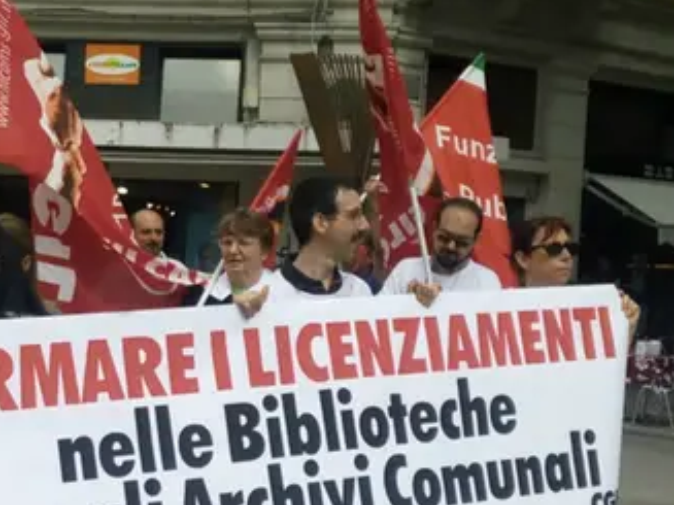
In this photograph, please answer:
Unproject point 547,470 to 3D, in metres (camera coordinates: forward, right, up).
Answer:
(4.94, 0.72, -0.75)

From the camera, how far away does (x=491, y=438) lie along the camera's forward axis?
4.81 metres

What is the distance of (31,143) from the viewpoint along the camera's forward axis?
5000mm

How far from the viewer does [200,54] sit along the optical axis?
59.0ft

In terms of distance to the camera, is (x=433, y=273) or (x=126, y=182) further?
(x=126, y=182)

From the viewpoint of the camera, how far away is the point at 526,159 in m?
19.1

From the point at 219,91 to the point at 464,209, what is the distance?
1308 centimetres

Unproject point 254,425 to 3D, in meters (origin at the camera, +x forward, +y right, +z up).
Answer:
(4.30, -0.25, -0.53)

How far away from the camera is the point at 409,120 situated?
5.11m

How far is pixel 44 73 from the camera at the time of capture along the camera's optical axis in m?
5.04

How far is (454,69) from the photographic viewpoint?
18.4m

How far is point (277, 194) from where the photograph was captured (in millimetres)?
8065

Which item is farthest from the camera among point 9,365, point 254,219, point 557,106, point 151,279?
point 557,106

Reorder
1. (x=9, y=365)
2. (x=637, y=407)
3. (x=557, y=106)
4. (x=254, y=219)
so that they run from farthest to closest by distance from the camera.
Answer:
(x=557, y=106) → (x=637, y=407) → (x=254, y=219) → (x=9, y=365)

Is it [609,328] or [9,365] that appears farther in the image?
[609,328]

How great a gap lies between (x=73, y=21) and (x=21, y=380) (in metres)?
14.4

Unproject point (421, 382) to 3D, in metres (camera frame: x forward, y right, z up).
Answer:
(4.68, 0.27, -0.43)

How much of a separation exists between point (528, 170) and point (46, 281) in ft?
44.3

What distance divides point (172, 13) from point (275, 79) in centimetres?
157

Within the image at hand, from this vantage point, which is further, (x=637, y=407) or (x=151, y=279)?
(x=637, y=407)

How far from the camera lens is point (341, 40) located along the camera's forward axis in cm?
1739

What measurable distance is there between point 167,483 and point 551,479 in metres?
1.48

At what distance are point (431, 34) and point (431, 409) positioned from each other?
13.5 metres
